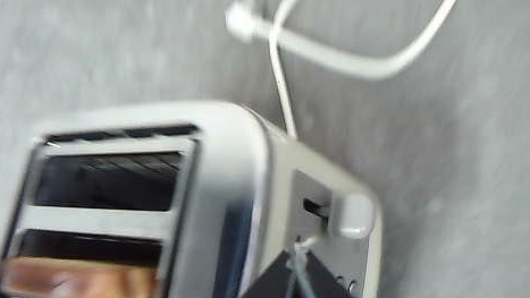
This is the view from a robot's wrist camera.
Is the button at pixel (352, 214) located on the left relative to the gripper in this image? Answer in JSON.
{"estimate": false}
